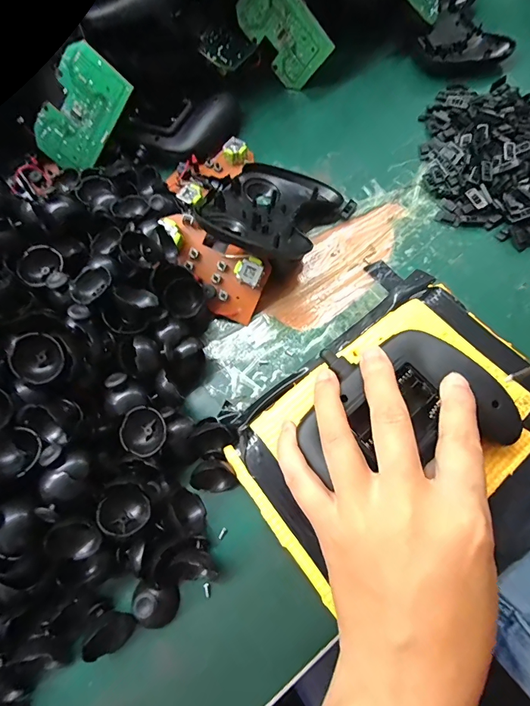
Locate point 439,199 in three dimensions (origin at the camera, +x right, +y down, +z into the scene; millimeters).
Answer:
(147, -129, 314)

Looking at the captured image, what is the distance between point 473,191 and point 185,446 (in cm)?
30.0

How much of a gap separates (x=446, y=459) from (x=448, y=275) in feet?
0.546

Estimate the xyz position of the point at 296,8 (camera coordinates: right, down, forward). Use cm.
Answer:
(2.8, -31.4, 34.1)

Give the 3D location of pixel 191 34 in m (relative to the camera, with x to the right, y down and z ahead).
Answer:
(-0.069, -0.297, 0.349)

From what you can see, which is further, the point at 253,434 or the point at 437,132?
the point at 437,132

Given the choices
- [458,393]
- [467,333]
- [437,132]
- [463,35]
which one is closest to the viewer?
[458,393]

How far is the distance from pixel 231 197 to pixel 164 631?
299 millimetres

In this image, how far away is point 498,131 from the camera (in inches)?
12.83

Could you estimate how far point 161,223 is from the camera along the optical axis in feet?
0.868

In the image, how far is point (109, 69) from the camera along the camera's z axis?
28.6 cm

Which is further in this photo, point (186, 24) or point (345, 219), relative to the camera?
point (186, 24)

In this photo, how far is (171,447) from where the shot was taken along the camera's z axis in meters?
0.237

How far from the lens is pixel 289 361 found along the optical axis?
269mm

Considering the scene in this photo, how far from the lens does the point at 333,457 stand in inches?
6.91

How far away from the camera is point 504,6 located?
445 millimetres

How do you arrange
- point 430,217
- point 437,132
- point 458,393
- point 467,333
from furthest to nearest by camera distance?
point 437,132 > point 430,217 > point 467,333 > point 458,393

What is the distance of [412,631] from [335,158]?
1.139 feet

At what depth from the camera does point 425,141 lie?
340mm

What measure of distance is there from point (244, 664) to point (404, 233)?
1.029 feet

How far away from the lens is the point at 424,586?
14.4cm

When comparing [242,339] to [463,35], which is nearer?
[242,339]

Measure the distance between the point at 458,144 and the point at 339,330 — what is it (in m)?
0.207
